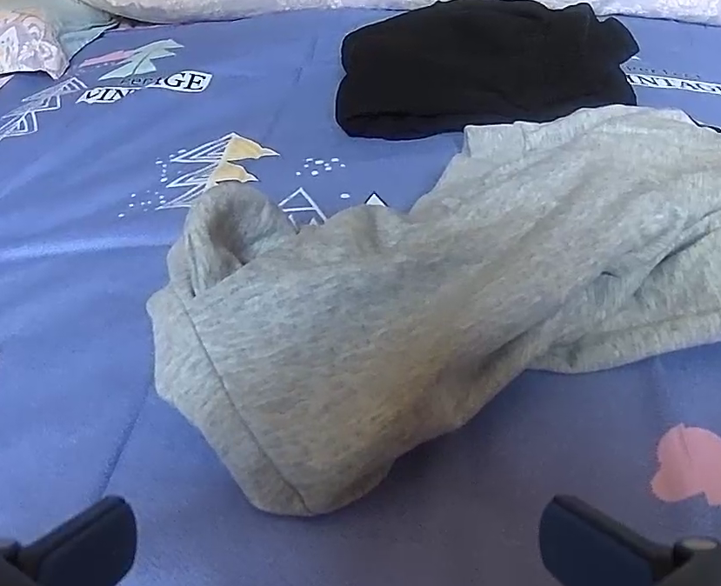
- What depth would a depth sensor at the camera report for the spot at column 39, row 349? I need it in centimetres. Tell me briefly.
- 34.0 cm from the camera.
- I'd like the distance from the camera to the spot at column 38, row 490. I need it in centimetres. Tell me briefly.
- Close to 25.7 cm.
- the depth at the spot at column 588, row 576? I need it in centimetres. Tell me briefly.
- I'd estimate 11.2 cm.
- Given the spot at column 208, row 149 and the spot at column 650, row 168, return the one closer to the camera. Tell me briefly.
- The spot at column 650, row 168.
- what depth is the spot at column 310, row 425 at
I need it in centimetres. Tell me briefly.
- Its depth is about 23.3 cm.
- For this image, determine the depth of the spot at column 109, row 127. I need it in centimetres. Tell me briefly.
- Estimated at 60.4 cm.
